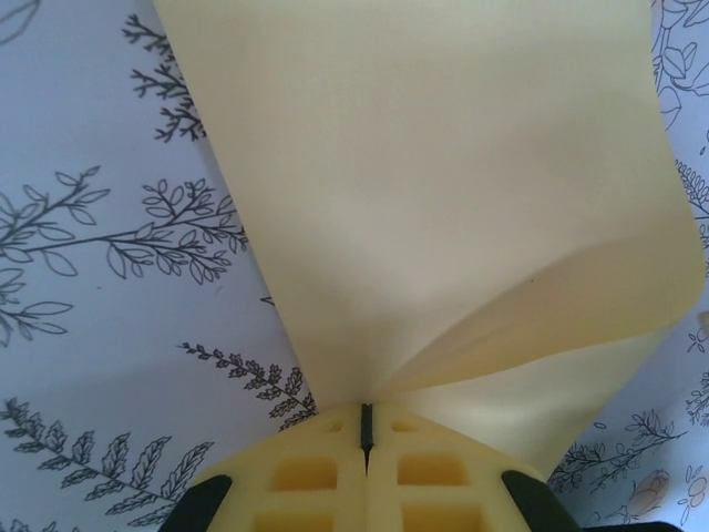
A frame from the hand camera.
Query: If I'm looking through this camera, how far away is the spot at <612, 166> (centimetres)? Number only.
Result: 9.9
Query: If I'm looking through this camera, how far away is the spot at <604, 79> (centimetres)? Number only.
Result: 9.2
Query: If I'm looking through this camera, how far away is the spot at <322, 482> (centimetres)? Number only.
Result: 7.1
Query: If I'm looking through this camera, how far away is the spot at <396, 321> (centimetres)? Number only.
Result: 8.9
